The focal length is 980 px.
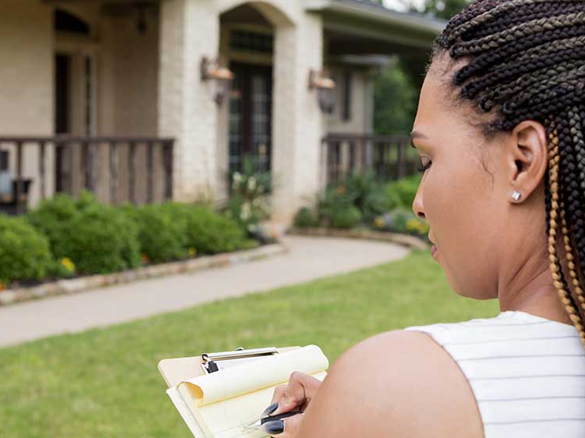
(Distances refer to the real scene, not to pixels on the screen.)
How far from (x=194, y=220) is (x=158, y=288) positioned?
1822 mm

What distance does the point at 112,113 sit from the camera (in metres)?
15.3

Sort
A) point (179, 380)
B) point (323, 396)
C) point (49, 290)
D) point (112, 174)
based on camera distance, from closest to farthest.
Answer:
point (323, 396), point (179, 380), point (49, 290), point (112, 174)

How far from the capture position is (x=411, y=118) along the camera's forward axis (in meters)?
25.4

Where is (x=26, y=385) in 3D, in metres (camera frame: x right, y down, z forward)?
(-1.68, 1.06, 6.27)

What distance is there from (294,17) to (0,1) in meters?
4.17

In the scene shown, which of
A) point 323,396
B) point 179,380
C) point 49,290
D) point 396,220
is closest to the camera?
point 323,396

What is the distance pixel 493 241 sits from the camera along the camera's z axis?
117cm

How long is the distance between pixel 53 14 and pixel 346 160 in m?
7.84

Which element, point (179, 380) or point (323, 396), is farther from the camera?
point (179, 380)

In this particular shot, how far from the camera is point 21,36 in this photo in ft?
43.5

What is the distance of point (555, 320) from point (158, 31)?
1415 centimetres

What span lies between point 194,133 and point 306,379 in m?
11.8

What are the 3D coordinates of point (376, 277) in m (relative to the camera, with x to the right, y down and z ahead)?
(0.92, 0.64, 10.58)

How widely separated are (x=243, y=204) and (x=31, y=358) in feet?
23.4

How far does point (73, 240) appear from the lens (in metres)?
10.1

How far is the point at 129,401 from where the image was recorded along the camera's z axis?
5.93 m

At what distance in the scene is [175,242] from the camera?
11184mm

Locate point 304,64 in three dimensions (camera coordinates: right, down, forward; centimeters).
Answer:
(18, -238, 1503)

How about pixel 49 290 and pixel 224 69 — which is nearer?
pixel 49 290

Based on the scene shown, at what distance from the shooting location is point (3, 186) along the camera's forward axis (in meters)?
12.5

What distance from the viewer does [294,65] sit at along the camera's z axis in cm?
1484

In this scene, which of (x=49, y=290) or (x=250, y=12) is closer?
(x=49, y=290)
